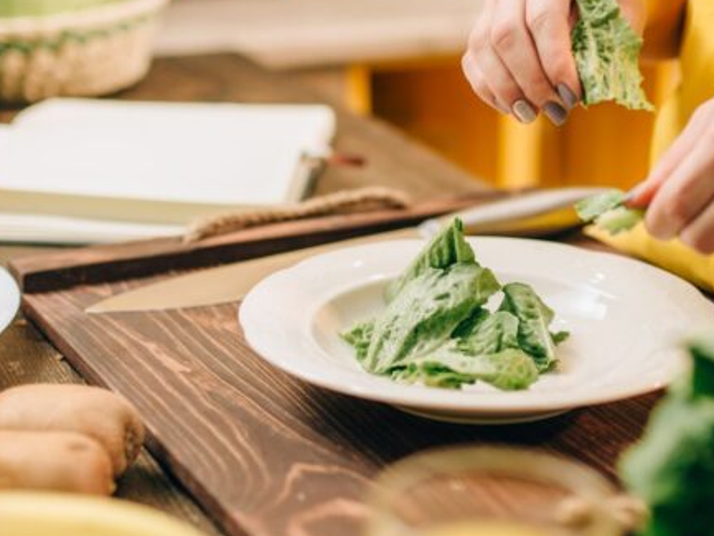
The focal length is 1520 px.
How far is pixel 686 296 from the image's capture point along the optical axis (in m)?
1.12

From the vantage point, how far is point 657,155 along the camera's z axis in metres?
1.45

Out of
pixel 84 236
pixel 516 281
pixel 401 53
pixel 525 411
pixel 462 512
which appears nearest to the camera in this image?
pixel 462 512

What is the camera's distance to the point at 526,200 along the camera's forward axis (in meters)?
1.43

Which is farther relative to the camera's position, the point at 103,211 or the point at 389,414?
the point at 103,211

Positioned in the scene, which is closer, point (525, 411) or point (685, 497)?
point (685, 497)

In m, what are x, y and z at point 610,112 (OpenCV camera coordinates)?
(0.42, -0.26, 2.48)

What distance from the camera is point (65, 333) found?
3.93 ft

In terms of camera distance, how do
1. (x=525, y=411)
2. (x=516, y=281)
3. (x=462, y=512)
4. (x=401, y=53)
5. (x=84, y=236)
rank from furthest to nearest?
(x=401, y=53) > (x=84, y=236) > (x=516, y=281) > (x=525, y=411) > (x=462, y=512)

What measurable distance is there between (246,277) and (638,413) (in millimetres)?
397

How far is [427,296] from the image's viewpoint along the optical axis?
1082 mm

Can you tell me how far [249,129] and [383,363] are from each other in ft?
2.21

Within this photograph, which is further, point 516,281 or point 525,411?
point 516,281

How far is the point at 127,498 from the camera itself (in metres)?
0.95

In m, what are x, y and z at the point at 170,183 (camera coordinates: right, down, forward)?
(-0.18, -0.08, 1.53)

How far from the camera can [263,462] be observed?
96 centimetres

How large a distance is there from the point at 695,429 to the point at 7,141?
3.50 feet

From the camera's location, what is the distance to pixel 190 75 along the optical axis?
82.8 inches

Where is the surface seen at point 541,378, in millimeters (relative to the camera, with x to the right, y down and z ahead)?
(127, 76, 1041)

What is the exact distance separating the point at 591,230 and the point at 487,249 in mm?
100

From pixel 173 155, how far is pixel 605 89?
0.57 metres

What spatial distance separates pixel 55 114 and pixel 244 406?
0.75 m

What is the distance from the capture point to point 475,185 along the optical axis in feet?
5.52
